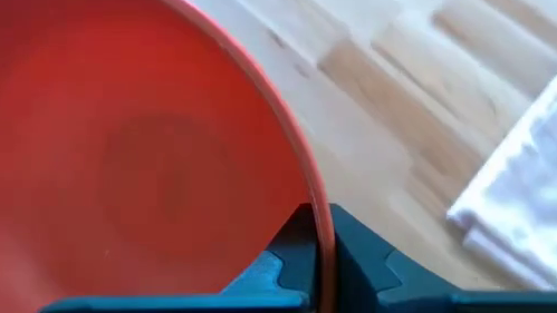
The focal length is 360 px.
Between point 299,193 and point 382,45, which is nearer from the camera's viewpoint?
point 299,193

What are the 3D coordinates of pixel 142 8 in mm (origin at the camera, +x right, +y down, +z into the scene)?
(-40, -44, 107)

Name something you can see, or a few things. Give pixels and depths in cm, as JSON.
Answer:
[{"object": "bowl", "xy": [214, 191], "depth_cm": 12.9}]

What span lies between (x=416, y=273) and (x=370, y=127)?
242 millimetres

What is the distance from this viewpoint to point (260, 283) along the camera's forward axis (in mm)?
62

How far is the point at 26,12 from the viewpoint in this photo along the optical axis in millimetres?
111

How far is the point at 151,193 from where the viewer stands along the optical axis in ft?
0.448

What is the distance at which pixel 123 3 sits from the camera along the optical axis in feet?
0.351

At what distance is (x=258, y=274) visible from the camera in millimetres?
65

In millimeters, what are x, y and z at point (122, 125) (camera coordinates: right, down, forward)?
(-56, -11, 132)

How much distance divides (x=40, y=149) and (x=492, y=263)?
28.8cm

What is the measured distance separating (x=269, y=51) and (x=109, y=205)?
22.5 centimetres

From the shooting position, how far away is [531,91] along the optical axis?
0.276 metres

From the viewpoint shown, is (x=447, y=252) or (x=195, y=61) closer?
(x=195, y=61)

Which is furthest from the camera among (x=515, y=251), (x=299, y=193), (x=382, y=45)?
(x=382, y=45)

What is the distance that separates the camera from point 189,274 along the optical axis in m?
0.134

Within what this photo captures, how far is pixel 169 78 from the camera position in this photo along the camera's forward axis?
12.0 cm

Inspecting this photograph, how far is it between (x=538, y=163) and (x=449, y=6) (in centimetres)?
14.7
